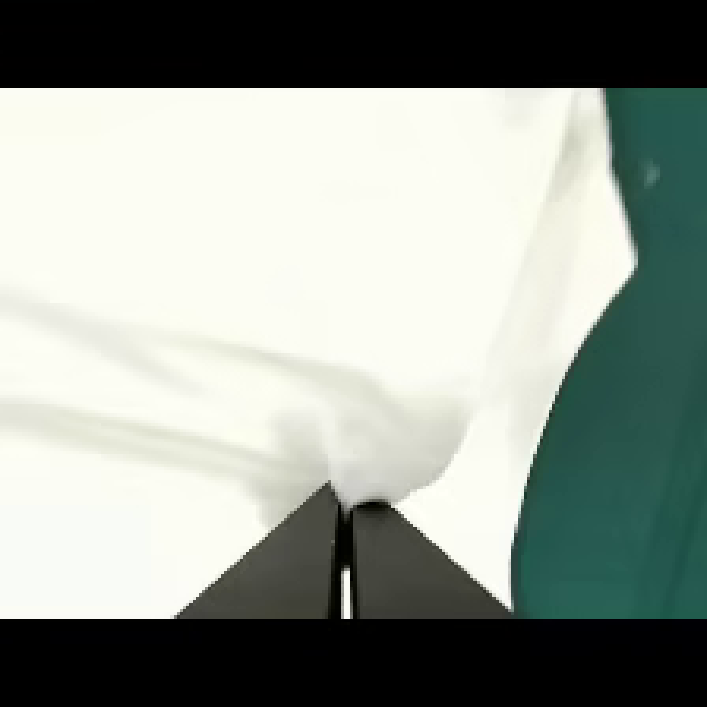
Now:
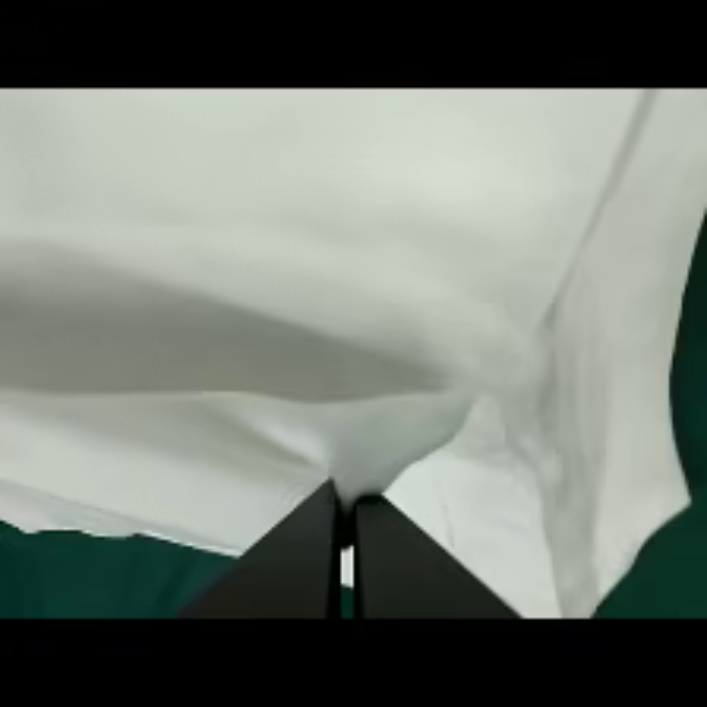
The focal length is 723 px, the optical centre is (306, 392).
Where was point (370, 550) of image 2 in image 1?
on the gripper
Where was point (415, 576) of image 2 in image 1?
on the gripper
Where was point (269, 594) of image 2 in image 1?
on the gripper
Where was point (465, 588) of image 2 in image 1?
on the gripper
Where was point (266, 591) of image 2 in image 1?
on the gripper
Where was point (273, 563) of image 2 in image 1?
on the gripper
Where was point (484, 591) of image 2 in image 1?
on the gripper
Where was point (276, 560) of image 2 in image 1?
on the gripper
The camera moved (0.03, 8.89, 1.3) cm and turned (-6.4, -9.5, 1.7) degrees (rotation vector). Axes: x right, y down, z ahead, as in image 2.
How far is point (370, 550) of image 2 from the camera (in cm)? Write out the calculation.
Match in image 1: it moves with the camera, so can't triangulate
Depth: about 12.7 cm
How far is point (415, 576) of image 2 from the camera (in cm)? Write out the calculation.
Match in image 1: it moves with the camera, so can't triangulate
Depth: about 11.5 cm
